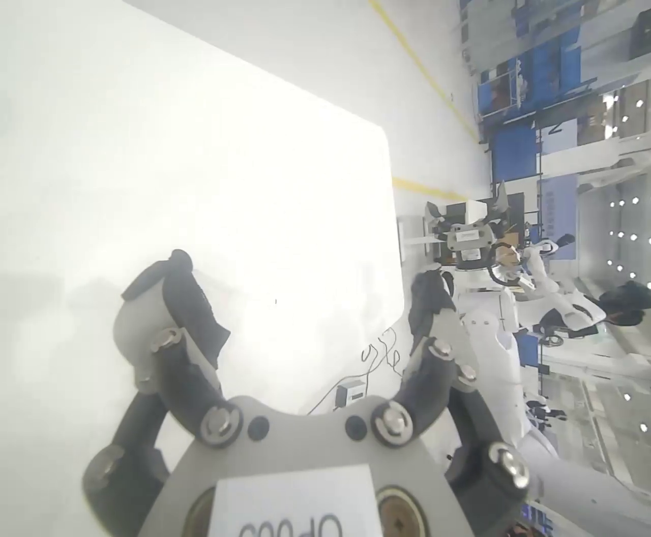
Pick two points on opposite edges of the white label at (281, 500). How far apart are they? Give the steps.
Real span ≈ 3.4 cm
Opposite edges: (212, 500), (376, 500)
Apparent span = 376 - 212 = 164 px
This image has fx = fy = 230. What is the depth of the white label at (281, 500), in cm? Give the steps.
Distance from the camera = focal length * real span / apparent span = 230 * 3.4 / 164 = 4.8 cm
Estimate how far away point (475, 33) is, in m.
3.69
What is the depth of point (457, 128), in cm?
370.5
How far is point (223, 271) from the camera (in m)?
0.33
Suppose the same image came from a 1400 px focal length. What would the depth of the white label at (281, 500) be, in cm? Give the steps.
Distance from the camera = focal length * real span / apparent span = 1400 * 3.4 / 164 = 29.0 cm
